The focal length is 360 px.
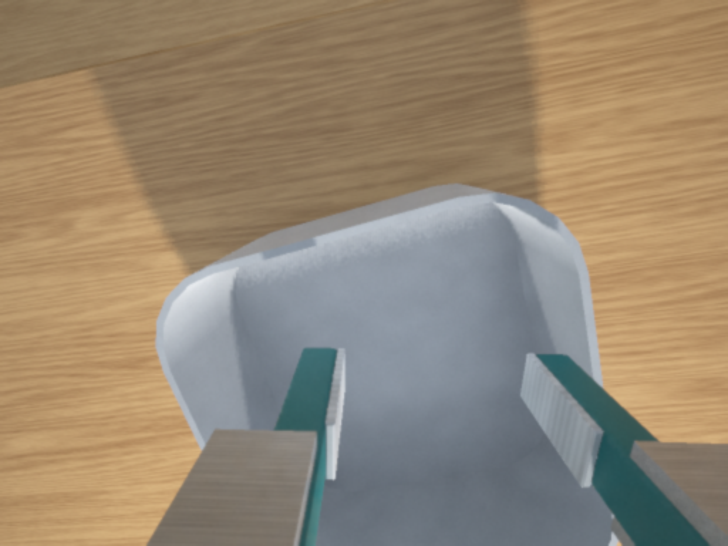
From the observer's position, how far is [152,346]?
224 millimetres

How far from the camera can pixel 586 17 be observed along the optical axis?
160 mm

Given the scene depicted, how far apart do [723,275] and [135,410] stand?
13.87 inches

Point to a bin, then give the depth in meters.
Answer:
[408,363], 0.211 meters

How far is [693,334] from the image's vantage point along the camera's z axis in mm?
197

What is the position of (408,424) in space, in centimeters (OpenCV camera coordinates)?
(2.8, 9.3, 22.3)

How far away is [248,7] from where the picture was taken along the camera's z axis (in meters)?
0.80

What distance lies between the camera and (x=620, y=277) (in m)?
0.19

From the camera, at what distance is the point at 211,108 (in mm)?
182

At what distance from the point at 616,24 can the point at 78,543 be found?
47.5 centimetres

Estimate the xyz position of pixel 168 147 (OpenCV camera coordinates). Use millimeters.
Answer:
(-102, -66, 189)

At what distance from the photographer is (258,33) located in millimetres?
171

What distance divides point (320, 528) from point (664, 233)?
249mm

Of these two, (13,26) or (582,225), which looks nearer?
(582,225)

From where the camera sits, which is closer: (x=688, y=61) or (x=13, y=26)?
(x=688, y=61)

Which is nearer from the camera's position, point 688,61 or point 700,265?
point 688,61

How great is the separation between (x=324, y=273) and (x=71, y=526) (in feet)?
0.94

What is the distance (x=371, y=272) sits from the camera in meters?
0.20
